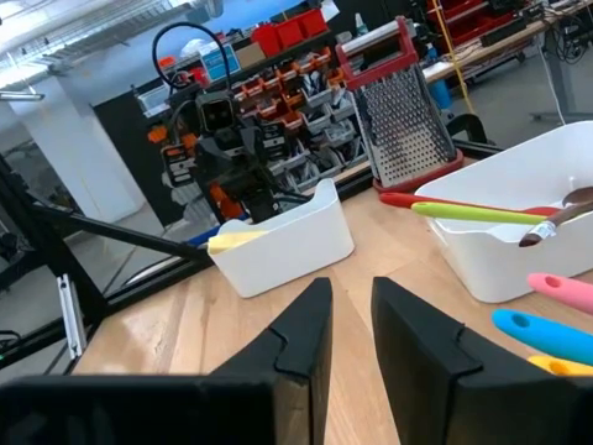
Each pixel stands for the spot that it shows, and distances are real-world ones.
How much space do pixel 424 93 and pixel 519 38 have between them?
6.967ft

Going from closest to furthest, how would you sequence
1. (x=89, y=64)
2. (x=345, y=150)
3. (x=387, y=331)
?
(x=387, y=331), (x=345, y=150), (x=89, y=64)

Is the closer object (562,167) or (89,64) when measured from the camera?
(562,167)

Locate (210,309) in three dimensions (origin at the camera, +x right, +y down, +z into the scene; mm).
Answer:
(-125, 128, 592)

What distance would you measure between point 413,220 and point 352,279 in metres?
0.137

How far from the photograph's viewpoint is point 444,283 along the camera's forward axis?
40.2cm

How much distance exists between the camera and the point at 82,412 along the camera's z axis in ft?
0.118

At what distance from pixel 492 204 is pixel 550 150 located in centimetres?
8.0

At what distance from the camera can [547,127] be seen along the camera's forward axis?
2.796 metres

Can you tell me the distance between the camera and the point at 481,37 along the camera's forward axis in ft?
7.502

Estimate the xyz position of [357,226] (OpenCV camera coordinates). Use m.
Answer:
(0.096, 0.007, 0.621)

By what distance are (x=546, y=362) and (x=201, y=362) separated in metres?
0.400

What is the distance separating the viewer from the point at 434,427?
6.4 centimetres

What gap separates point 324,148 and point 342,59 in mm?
1778

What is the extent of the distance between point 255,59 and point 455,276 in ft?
6.607

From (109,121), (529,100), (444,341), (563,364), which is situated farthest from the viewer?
(109,121)

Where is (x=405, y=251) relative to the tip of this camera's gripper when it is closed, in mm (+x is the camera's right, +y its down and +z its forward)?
(122, 17, 384)

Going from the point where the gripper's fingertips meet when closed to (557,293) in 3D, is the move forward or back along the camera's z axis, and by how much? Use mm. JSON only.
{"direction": "forward", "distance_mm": 68}

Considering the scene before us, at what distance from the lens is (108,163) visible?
192.51 inches

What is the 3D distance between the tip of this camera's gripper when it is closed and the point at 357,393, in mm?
249

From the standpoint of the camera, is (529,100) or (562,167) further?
(529,100)

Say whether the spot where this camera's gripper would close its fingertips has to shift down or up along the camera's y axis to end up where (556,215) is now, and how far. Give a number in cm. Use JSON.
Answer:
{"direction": "up", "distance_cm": 2.5}

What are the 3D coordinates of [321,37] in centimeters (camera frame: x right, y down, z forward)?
(14.0, -100.4, 217.6)

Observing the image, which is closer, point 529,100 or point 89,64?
point 529,100

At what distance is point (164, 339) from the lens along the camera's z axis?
1.872 ft

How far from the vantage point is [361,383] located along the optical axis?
332 millimetres

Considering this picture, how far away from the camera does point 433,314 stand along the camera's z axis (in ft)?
0.259
